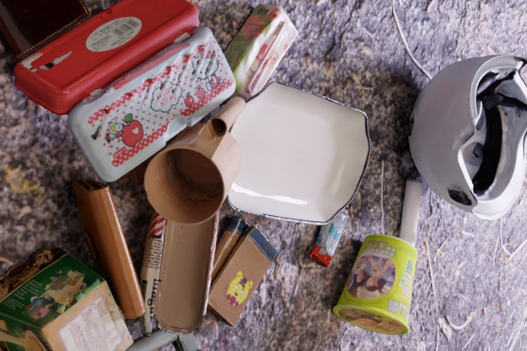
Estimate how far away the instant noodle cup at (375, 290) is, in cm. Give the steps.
Edges: (375, 234), (375, 332)
True size ≈ 14.2 cm
Apparent size = 332 - 234 = 98 px
Focal length ≈ 830 px
Depth = focal length * true size / apparent size = 830 * 14.2 / 98 = 120.3 cm
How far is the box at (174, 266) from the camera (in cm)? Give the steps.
Edges: (161, 215), (147, 333)
True size ≈ 13.1 cm
Apparent size = sqrt((161 - 147)^2 + (333 - 215)^2) = 119 px
Depth = focal length * true size / apparent size = 830 * 13.1 / 119 = 91.4 cm
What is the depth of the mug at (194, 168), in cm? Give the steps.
Edges: (143, 186), (245, 105)
True size ≈ 13.6 cm
Apparent size = sqrt((245 - 143)^2 + (186 - 105)^2) = 130 px
Depth = focal length * true size / apparent size = 830 * 13.6 / 130 = 86.8 cm
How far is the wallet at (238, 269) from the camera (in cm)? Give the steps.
Edges: (263, 235), (215, 316)
True size ≈ 11.6 cm
Apparent size = sqrt((263 - 215)^2 + (316 - 235)^2) = 94 px
Depth = focal length * true size / apparent size = 830 * 11.6 / 94 = 102.4 cm
